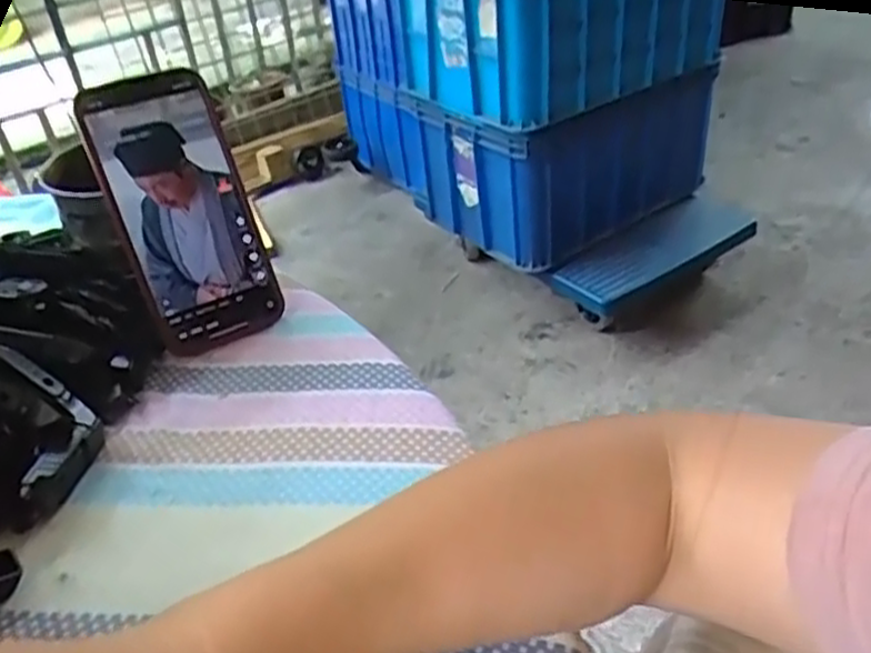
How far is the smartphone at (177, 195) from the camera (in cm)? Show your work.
Opposite edges: (128, 78), (228, 343)
Real span across the line of sight ≈ 16.6 cm
Span in the image = sqrt((228 - 128)^2 + (343 - 78)^2) = 283 px
Focal length ≈ 800 px
Distance = focal length * real span / span in the image = 800 * 16.6 / 283 = 46.9 cm
